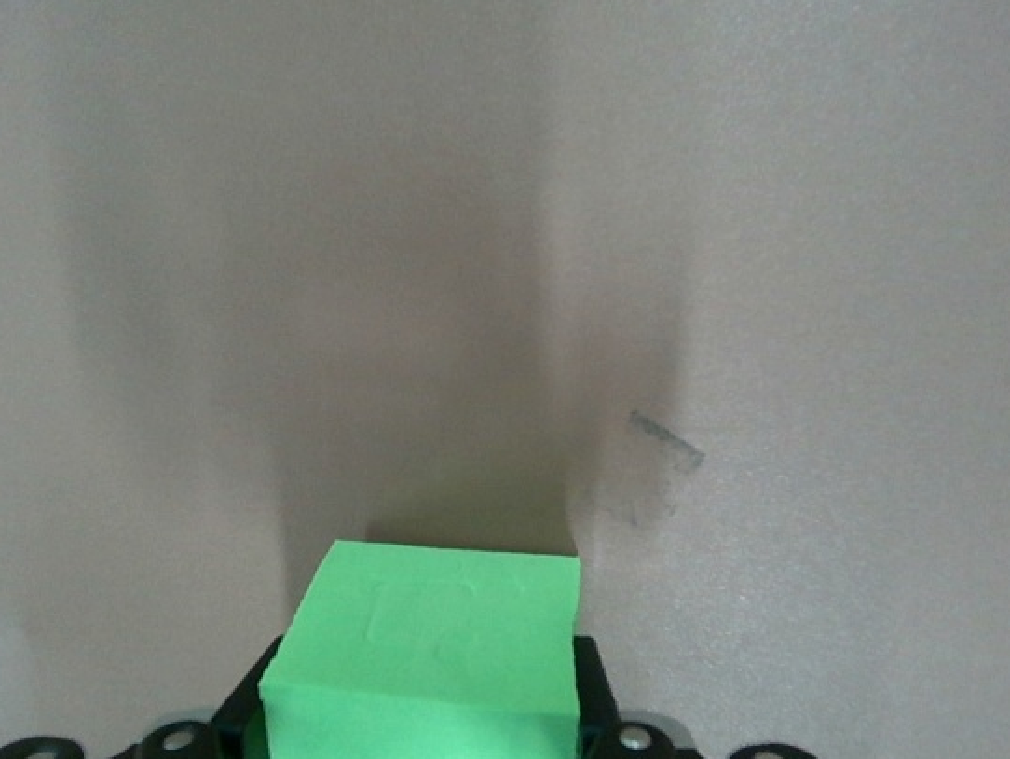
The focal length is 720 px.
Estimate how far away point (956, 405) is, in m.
0.16
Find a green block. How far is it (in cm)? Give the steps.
Position in the image: (420, 698)
Opposite edges: (265, 703), (576, 707)
Size in pixels = √((576 - 265)² + (707 - 703)²) = 311 px
Real size ≈ 5.3 cm
Distance = focal length · real size / size in pixels = 720 · 5.3 / 311 = 12.3 cm
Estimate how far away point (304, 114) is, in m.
0.16
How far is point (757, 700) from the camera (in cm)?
18.0
